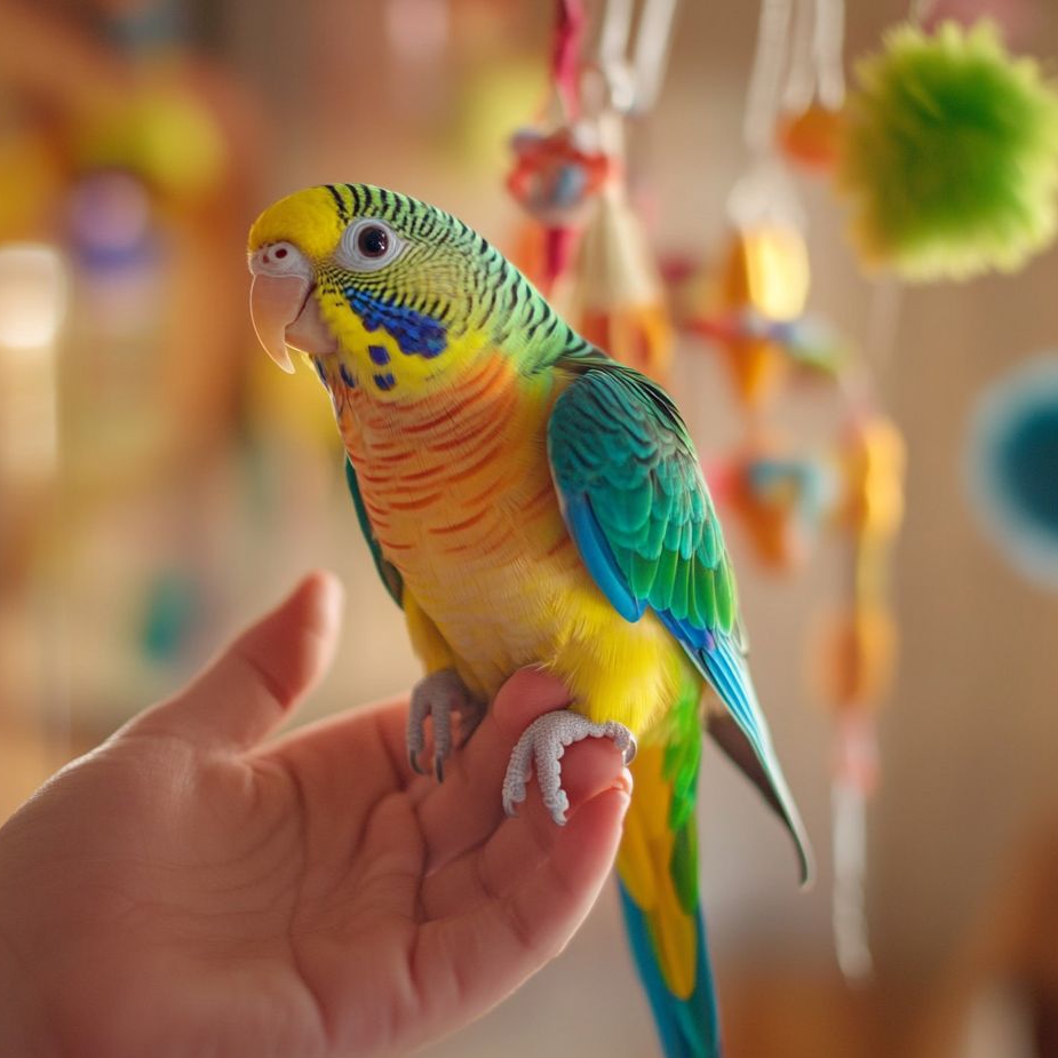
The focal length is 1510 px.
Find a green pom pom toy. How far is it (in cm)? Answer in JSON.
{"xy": [957, 152], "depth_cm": 41.5}
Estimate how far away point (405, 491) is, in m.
0.37
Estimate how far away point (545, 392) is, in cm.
37.4
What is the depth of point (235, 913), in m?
0.41
